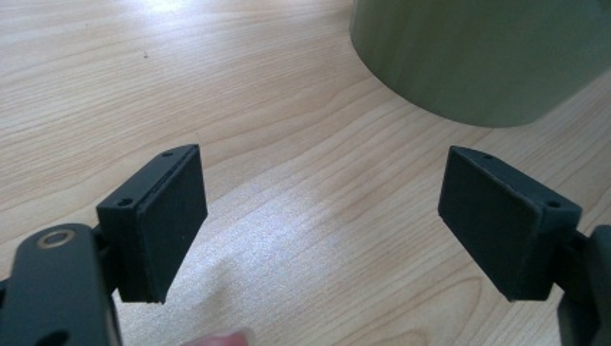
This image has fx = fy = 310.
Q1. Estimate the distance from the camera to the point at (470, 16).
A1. 146 mm.

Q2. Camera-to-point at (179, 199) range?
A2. 85 mm.

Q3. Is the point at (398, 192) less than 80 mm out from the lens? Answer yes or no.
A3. No.

